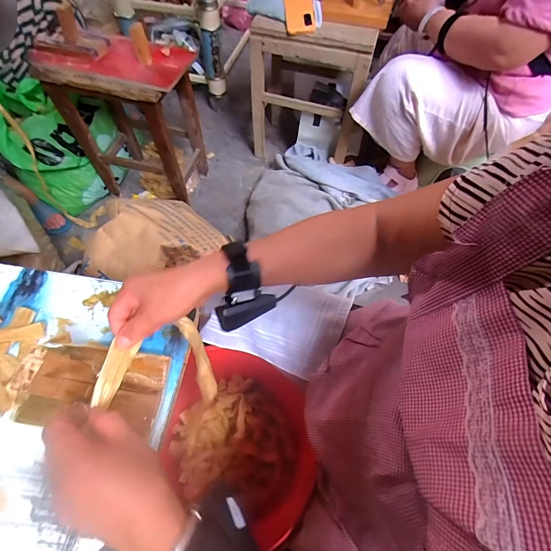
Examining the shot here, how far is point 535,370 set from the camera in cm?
19.3

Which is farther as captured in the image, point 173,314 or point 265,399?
point 265,399

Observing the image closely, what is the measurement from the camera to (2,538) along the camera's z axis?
28.1cm

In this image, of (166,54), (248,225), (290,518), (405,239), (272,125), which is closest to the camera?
(405,239)

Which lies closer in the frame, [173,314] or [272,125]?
[173,314]

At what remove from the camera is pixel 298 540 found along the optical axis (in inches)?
15.10

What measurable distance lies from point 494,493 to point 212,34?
4.745 ft

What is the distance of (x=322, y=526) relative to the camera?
377mm

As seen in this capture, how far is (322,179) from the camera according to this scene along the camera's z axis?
1.009 meters

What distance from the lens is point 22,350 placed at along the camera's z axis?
1.194 feet

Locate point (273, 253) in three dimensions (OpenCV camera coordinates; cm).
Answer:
(-0.2, -2.3, 32.2)

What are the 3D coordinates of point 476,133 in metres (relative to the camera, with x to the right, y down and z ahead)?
(0.571, -0.401, 0.882)

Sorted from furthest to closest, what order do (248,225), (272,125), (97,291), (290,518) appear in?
1. (272,125)
2. (248,225)
3. (290,518)
4. (97,291)

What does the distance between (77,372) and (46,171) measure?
0.917 m

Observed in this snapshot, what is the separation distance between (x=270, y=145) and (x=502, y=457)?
1259mm

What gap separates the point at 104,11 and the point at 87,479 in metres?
1.623

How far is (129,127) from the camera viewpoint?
3.632 ft

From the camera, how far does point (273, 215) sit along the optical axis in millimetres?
965

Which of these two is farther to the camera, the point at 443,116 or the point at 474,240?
the point at 443,116

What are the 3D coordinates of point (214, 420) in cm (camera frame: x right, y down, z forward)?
(-13.3, 31.5, 66.0)

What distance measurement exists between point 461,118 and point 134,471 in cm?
103.5

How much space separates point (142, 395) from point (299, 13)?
1098mm

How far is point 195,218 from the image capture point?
0.774m
